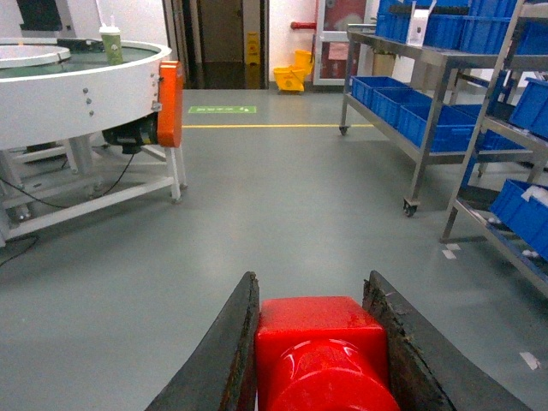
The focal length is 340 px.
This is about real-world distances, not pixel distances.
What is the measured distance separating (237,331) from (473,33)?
2.274 meters

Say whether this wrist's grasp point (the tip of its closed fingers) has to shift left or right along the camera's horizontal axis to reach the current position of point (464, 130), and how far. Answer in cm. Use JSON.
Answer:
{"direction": "right", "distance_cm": 99.9}

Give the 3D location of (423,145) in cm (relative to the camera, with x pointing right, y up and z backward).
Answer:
(77.8, 36.9, -184.3)

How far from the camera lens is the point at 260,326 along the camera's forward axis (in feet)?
0.277

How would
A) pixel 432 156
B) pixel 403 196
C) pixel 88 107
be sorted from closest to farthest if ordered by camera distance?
1. pixel 88 107
2. pixel 432 156
3. pixel 403 196

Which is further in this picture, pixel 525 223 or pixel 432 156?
pixel 432 156

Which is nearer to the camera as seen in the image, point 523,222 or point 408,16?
point 523,222

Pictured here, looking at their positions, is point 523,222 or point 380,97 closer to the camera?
point 523,222

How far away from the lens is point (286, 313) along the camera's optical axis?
3.47 inches

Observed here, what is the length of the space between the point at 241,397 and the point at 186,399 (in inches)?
0.64

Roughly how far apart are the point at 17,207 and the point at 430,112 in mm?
2293

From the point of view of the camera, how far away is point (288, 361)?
76 mm

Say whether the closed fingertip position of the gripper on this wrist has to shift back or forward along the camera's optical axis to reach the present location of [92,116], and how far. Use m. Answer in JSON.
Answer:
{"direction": "forward", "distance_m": 1.332}

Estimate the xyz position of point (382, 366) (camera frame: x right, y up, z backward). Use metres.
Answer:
(0.025, -0.036, -0.082)

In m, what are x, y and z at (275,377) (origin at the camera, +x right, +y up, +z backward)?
(-0.001, -0.036, -0.076)

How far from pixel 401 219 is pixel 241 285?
208.8 cm

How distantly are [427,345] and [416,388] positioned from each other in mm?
10

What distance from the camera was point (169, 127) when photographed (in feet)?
5.766

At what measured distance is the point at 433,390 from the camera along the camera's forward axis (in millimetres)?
65

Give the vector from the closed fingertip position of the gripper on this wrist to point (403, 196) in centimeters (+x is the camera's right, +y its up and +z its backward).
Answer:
(81.7, 14.2, -216.6)

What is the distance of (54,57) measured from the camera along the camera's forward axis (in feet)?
5.842

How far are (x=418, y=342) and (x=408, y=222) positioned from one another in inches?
82.06

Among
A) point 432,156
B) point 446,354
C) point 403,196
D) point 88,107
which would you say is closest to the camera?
point 446,354

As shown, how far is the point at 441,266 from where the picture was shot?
1.689 metres

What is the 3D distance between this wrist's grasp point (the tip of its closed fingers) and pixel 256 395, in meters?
0.031

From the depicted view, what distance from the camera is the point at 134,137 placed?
1.786 m

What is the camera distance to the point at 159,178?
6.762 ft
